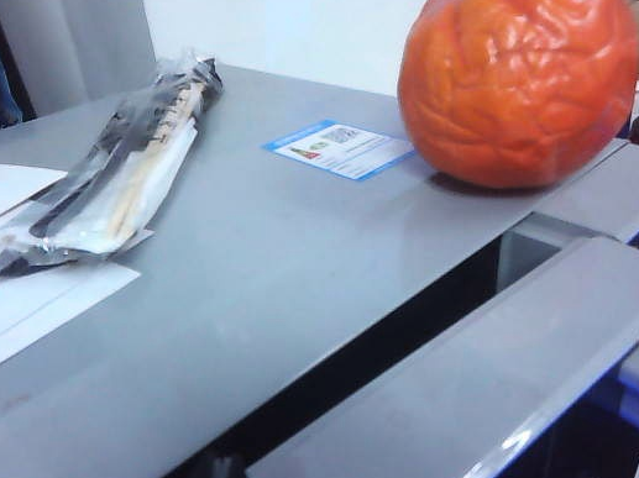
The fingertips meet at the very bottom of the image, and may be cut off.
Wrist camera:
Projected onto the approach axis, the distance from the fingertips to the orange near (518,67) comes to 0.101 meters.
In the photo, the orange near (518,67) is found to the right of the gripper.
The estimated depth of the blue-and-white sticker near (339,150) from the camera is 0.253 meters.
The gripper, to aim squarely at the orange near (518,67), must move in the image up.
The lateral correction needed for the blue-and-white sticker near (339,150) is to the right.
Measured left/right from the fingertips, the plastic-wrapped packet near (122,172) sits 0.056 meters left.
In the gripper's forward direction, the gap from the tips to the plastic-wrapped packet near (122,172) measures 0.152 meters.
